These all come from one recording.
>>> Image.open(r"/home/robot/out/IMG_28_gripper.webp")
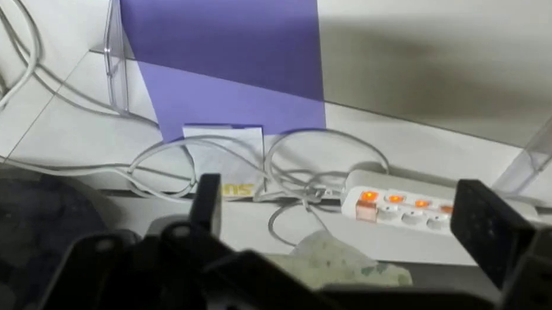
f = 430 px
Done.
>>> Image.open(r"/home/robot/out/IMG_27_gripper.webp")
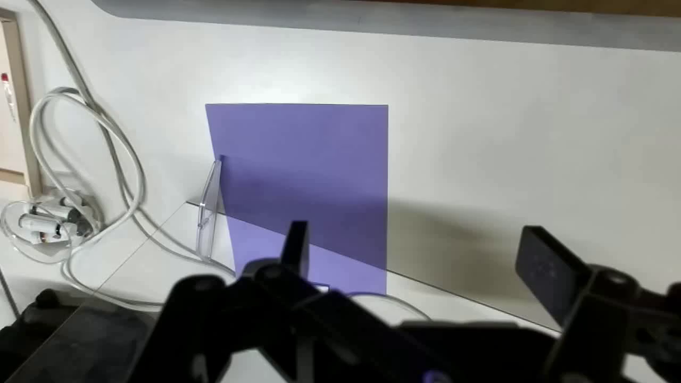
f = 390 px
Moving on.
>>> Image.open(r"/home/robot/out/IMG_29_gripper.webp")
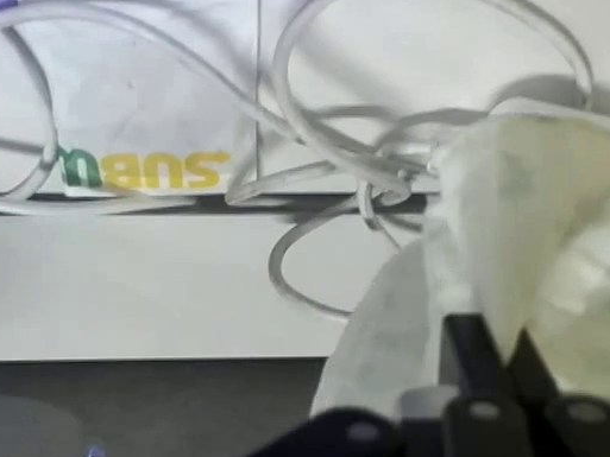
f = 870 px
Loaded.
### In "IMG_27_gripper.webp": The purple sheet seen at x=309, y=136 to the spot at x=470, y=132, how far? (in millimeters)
219 mm.

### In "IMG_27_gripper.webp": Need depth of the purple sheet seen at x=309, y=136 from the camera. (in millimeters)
551 mm.

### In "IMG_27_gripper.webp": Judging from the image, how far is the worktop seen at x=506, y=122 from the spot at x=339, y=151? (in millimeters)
223 mm.

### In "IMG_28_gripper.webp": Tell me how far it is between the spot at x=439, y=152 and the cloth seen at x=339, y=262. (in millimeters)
351 mm.

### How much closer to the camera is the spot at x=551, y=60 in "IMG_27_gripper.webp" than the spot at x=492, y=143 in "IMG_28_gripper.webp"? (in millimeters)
186 mm.

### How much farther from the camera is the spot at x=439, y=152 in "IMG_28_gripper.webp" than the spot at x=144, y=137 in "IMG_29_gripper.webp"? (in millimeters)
145 mm.

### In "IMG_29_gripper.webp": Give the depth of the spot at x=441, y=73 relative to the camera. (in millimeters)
513 mm.

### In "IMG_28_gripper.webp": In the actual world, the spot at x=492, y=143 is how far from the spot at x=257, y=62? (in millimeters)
366 mm.

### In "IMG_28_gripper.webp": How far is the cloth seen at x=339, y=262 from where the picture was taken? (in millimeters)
396 mm.

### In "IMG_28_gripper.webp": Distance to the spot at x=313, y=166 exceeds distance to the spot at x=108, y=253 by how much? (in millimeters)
608 mm.

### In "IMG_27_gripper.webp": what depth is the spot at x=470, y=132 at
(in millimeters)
516 mm.

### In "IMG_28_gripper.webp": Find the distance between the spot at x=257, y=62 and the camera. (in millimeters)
591 mm.

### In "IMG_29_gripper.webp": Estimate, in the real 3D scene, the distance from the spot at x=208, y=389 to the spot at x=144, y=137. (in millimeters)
272 mm.

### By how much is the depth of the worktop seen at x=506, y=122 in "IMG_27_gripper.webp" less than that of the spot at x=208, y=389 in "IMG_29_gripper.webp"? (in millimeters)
218 mm.

